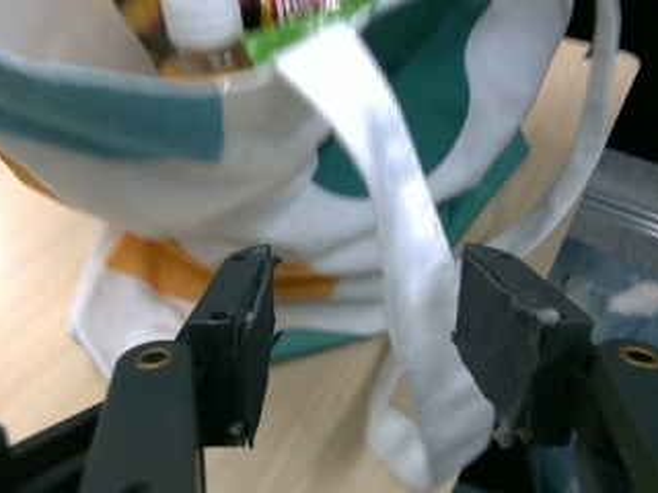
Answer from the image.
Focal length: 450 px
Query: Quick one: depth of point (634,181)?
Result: about 121.4 cm
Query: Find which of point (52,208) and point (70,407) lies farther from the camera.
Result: point (52,208)
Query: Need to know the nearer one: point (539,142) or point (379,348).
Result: point (379,348)
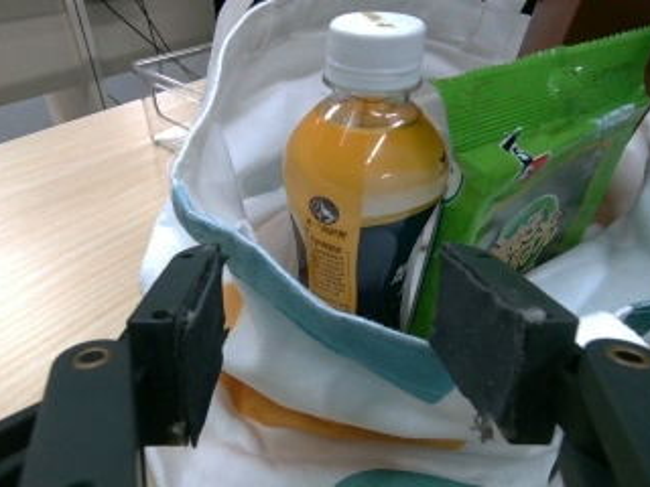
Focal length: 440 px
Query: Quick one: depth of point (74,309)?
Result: about 25.9 cm
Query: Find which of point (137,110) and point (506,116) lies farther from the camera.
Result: point (137,110)
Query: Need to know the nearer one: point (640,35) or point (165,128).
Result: point (640,35)
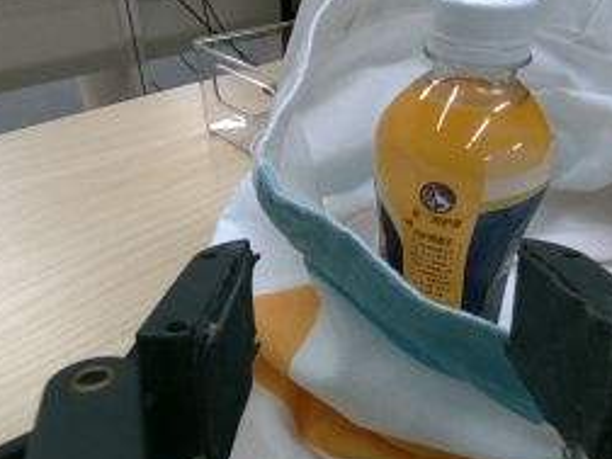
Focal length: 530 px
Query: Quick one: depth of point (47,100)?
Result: about 152.9 cm
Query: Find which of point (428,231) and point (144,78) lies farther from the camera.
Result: point (144,78)
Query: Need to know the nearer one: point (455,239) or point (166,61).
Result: point (455,239)
